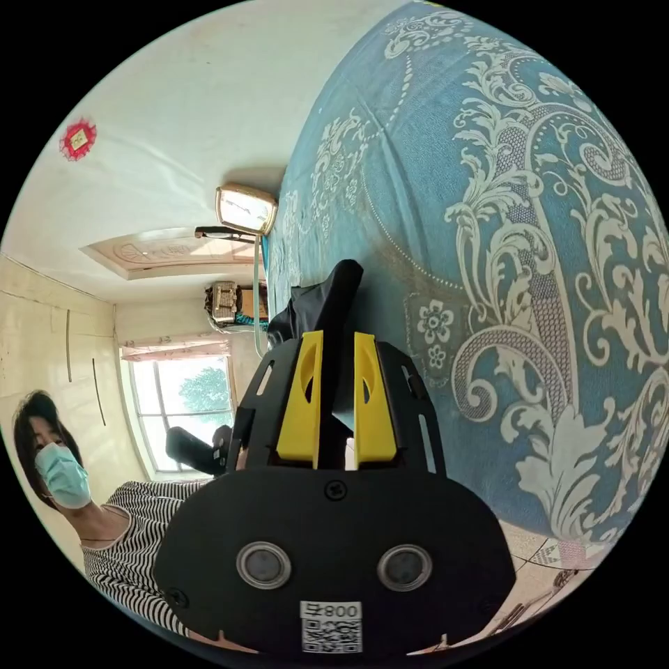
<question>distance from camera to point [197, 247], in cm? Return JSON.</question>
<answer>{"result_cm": 160.8}</answer>
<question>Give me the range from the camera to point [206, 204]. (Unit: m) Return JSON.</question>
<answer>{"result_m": 0.957}</answer>
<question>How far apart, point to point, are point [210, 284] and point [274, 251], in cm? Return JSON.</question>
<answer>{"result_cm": 215.0}</answer>
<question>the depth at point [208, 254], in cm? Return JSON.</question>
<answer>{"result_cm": 186.7}</answer>
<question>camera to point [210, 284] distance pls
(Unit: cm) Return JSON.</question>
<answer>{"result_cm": 254.8}</answer>
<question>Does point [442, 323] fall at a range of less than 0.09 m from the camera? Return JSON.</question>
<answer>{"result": false}</answer>
